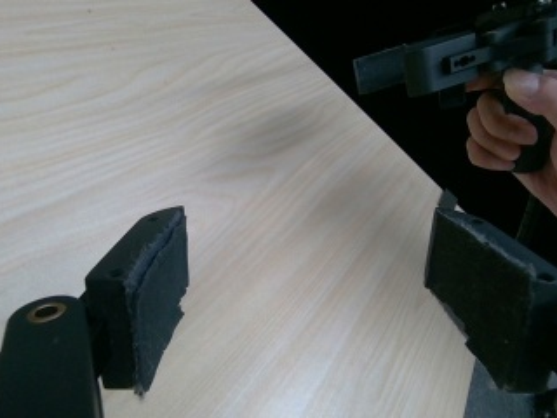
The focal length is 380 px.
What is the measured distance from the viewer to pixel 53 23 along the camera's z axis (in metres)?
0.289

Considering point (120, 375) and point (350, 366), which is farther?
point (350, 366)

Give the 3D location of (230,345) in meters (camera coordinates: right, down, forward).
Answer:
(-0.028, 0.079, 0.217)

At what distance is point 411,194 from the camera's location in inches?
16.61

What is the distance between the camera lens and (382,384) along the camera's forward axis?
255 mm

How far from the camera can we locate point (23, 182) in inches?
8.20

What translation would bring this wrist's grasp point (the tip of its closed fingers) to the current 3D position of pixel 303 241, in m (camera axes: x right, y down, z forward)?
(0.011, 0.017, 0.181)

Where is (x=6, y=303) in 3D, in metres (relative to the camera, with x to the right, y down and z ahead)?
(-0.126, 0.044, 0.172)

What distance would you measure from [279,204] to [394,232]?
0.127 meters

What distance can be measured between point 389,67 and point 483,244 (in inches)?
8.60

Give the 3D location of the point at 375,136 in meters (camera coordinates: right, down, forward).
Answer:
(0.116, -0.087, 0.456)

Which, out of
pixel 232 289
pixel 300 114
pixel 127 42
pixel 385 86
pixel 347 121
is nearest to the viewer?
pixel 232 289

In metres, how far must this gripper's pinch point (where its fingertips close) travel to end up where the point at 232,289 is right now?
0.137

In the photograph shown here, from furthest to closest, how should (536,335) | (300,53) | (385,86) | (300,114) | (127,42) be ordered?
1. (300,53)
2. (300,114)
3. (127,42)
4. (385,86)
5. (536,335)

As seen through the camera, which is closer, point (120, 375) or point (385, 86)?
point (120, 375)

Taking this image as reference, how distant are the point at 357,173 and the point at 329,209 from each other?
7.8 centimetres

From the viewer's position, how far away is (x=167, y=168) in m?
0.267

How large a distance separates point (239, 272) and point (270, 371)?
64 mm

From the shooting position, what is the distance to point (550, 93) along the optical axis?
0.224 meters

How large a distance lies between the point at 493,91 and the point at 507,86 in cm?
4.1

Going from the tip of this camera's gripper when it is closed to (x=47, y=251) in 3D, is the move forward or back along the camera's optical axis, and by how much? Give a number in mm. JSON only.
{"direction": "forward", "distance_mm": 81}

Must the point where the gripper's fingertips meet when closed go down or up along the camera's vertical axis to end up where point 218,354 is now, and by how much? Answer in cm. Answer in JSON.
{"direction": "down", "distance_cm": 7.4}

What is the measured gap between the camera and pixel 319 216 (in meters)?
0.321

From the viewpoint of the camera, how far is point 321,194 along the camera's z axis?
33.9 centimetres

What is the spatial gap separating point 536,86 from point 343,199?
17.1 cm

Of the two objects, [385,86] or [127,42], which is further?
[127,42]

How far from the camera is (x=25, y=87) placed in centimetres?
24.3
